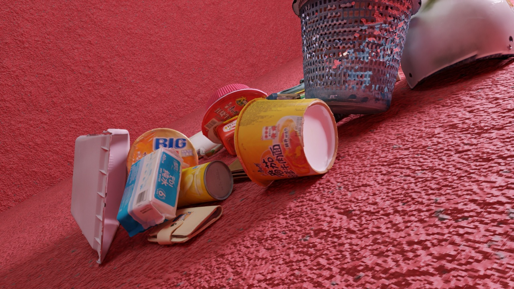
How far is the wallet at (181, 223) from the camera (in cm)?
57.7
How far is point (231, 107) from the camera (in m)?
0.920
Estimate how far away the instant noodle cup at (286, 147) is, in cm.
56.2
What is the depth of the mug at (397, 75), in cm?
88.7
